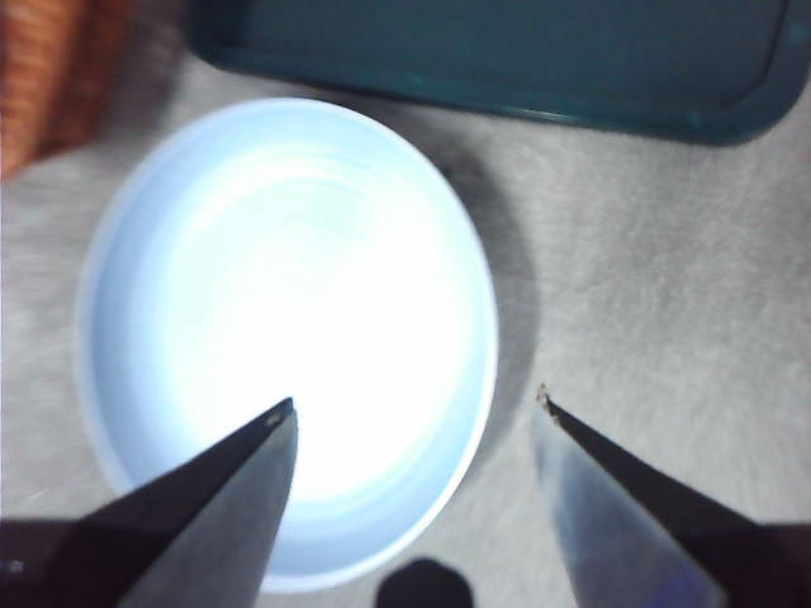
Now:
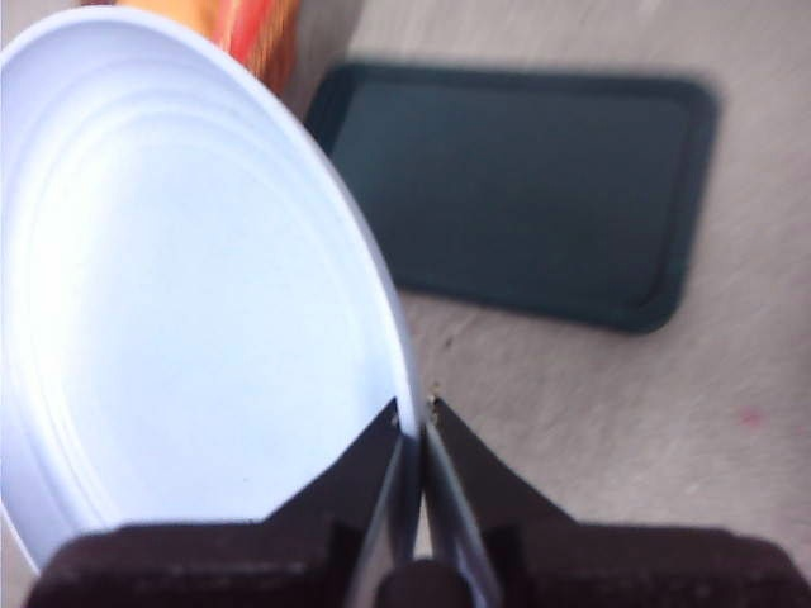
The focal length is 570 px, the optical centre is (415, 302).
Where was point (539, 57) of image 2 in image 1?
out of view
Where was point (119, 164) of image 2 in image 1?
out of view
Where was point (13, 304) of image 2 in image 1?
out of view
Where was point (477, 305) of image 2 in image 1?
[486, 115]
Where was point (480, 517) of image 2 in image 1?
on the gripper
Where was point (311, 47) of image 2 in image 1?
out of view
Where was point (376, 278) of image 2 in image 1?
moved
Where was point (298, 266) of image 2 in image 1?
out of view
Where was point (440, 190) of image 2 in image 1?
out of view
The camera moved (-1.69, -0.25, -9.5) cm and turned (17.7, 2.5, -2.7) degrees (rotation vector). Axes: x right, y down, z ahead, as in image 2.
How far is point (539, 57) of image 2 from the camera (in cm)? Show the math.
Match in image 1: out of view, so can't triangulate
Estimated depth ≈ 39.4 cm
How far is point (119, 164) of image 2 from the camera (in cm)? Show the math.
Match in image 1: out of view, so can't triangulate
Estimated depth ≈ 18.9 cm
